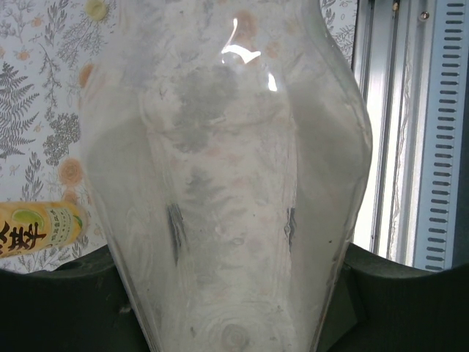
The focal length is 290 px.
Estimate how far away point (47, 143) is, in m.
0.436
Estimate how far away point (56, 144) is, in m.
0.433
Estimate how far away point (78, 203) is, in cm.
41.8
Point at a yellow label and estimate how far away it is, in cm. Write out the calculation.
Location: (33, 226)
Endpoints: (42, 202), (43, 248)
Size in the image = sqrt((43 - 42)**2 + (248 - 202)**2) = 46 px
Real size ~ 5.4 cm
Distance from the camera = focal length * real size / size in the image = 290 * 5.4 / 46 = 34.0 cm
